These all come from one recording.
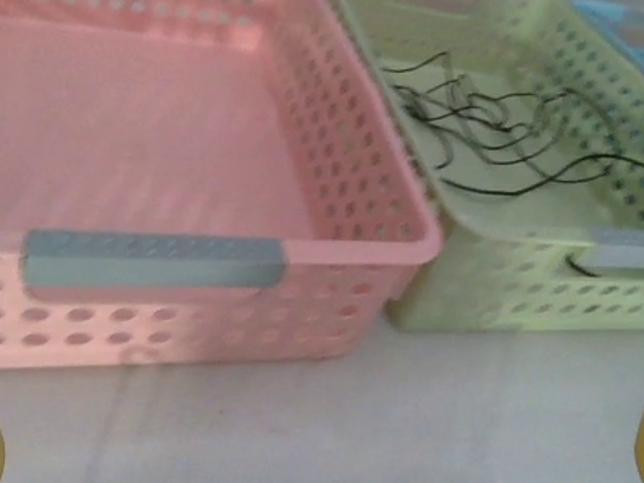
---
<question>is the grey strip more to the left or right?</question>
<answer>left</answer>
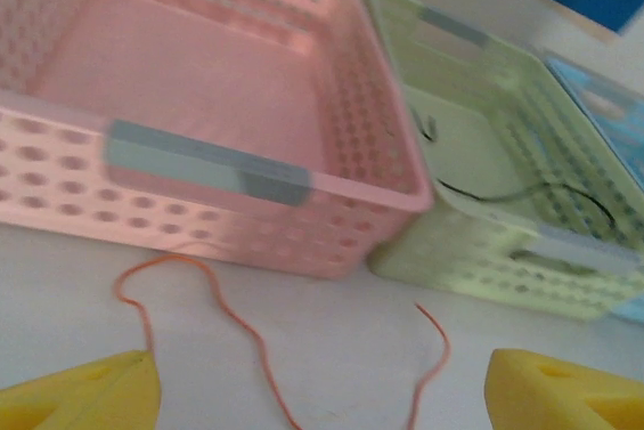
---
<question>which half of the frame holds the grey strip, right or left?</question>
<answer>right</answer>
